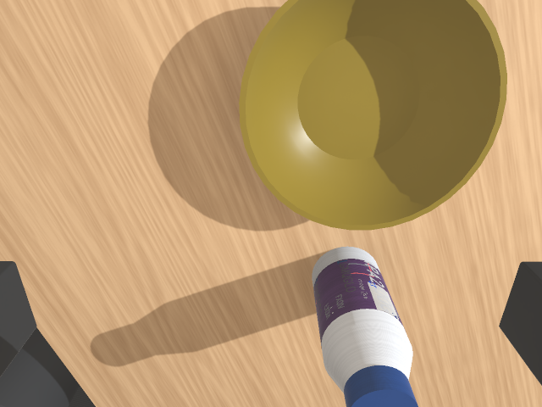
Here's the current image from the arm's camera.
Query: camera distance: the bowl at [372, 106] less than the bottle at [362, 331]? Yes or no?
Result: no
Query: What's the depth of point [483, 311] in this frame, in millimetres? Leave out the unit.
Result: 279
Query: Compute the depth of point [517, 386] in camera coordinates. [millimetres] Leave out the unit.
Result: 306
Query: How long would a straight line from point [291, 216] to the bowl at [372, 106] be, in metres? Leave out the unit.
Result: 0.081
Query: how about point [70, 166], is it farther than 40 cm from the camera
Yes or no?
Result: no
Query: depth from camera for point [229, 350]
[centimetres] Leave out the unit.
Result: 29.6
